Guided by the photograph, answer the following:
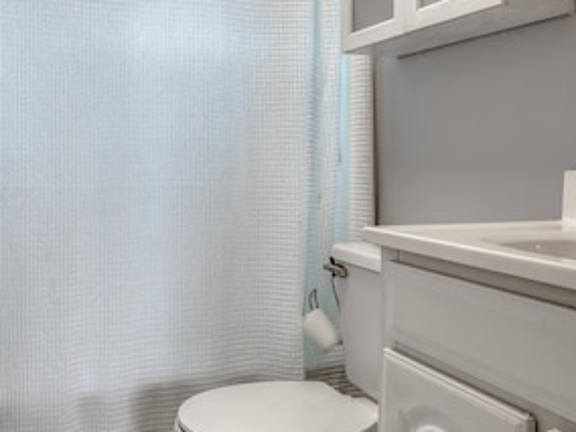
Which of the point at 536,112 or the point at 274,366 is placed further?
the point at 274,366

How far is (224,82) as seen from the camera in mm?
1576

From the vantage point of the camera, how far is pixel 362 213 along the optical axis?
66.4 inches

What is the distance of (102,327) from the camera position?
4.91 feet

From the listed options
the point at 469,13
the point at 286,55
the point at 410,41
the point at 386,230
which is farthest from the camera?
the point at 286,55

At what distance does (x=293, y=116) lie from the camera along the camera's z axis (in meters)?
1.66

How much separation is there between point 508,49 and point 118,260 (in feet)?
3.38

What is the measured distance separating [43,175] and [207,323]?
0.59 metres

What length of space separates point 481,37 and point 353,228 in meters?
0.61

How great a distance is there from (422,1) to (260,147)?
23.1 inches

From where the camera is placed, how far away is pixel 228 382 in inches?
65.3

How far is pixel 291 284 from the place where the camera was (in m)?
1.68

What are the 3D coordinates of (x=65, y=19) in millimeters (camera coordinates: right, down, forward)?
(-558, -493, 1377)

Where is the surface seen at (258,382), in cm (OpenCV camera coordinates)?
(-9, 43, 161)

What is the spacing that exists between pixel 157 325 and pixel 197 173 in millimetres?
416

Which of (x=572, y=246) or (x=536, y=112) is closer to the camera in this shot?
(x=572, y=246)

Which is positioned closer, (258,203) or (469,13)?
(469,13)

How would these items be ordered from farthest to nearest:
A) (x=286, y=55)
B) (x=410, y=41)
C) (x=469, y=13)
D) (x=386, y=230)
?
(x=286, y=55)
(x=410, y=41)
(x=469, y=13)
(x=386, y=230)

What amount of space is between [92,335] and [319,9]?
43.1 inches

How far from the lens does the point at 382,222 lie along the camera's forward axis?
1.75 meters

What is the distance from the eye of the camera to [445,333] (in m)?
0.83

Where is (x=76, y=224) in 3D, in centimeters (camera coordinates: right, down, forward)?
(-54, 2, 144)

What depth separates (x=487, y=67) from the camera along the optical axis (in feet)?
4.35
